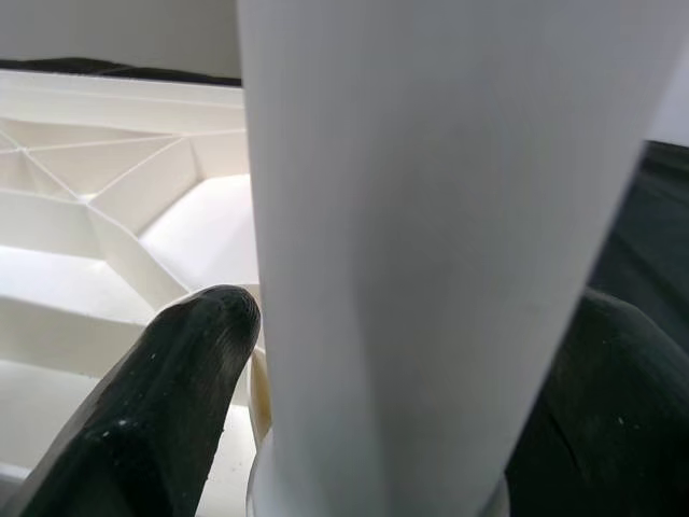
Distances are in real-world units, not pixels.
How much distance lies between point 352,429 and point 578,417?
3.7 centimetres

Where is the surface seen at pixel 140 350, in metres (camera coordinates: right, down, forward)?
(-0.030, 0.015, 0.064)

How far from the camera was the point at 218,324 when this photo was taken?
0.075 metres

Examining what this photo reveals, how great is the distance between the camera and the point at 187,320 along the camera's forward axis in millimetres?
70

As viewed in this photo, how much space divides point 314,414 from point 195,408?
0.060 ft

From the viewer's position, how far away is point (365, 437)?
0.201 ft

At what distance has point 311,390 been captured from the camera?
0.216 ft

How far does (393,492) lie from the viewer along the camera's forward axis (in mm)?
64

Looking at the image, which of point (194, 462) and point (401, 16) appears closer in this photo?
point (401, 16)

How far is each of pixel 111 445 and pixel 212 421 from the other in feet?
0.065

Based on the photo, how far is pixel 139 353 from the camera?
0.063 m

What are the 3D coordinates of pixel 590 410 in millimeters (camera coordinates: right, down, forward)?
(39, 25, 69)

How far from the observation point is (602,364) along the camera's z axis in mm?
67

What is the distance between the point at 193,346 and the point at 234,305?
15 mm

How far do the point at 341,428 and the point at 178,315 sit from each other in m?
0.032

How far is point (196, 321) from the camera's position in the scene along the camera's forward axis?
7.1cm

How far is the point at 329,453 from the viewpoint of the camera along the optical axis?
2.63 inches

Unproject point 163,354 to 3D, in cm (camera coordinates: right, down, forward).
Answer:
(-2.6, 1.5, 6.3)
